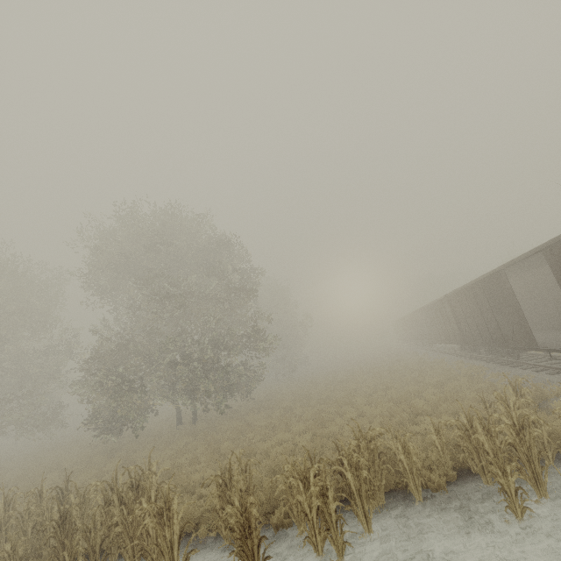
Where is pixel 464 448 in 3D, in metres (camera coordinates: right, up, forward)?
(4.43, -4.05, 6.77)

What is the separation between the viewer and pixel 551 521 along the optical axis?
5250 mm

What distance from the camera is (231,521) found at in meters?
5.54

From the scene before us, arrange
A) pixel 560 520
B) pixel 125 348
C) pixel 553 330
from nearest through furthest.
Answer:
pixel 560 520 < pixel 553 330 < pixel 125 348

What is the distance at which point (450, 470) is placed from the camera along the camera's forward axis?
7242 mm

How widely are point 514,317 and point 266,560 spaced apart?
43.3ft

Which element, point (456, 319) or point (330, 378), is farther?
point (330, 378)

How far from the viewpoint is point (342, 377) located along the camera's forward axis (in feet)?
92.1

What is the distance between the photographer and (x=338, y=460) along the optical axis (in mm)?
7102

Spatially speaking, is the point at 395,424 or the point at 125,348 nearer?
the point at 395,424

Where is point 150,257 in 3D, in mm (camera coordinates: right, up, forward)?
(-9550, 1704, 20578)

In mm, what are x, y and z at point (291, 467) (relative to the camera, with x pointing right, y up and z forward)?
(235, -4021, 6027)

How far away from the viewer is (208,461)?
456 inches

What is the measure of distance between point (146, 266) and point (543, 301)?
24.4 meters

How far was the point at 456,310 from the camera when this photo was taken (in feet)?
63.0

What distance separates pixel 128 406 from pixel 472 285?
21949 millimetres

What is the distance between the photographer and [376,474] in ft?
22.5

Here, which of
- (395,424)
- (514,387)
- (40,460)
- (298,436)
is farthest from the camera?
(40,460)

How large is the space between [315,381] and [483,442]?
84.5 feet

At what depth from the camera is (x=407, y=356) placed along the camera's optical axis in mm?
34656

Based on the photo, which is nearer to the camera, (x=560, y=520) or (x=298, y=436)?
(x=560, y=520)

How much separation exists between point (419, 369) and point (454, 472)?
17.5m
